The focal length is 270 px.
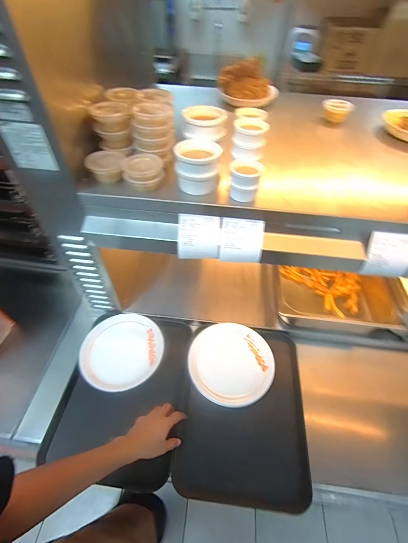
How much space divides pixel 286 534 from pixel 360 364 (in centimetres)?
83.5

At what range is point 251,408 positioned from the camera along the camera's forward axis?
660 mm

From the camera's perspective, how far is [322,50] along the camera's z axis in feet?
5.935

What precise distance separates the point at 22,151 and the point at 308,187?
0.529 meters

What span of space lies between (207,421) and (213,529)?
33.59 inches

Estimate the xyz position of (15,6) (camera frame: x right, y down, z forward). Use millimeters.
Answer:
(-226, -320, 327)

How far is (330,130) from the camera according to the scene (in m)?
0.748

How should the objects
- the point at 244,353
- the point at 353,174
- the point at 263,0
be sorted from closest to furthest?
the point at 353,174
the point at 244,353
the point at 263,0

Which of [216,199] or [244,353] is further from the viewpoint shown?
[244,353]

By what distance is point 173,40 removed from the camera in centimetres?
199.5

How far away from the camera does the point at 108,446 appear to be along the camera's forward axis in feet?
1.636

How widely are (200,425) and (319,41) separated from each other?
7.957 feet

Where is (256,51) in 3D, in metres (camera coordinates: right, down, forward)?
(0.390, -1.629, 2.009)

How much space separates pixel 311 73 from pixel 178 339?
2.023 m

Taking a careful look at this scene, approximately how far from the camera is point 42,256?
0.914 m

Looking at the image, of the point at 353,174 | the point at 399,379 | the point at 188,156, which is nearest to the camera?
the point at 188,156

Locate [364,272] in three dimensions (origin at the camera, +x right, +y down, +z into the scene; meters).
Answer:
(0.301, 0.001, 0.510)

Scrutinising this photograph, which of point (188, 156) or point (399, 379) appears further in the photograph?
point (399, 379)

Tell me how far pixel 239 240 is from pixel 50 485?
48.9 centimetres

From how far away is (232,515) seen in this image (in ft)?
3.747

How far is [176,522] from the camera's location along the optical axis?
1.140 meters

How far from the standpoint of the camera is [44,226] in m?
0.633

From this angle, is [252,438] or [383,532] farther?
[383,532]
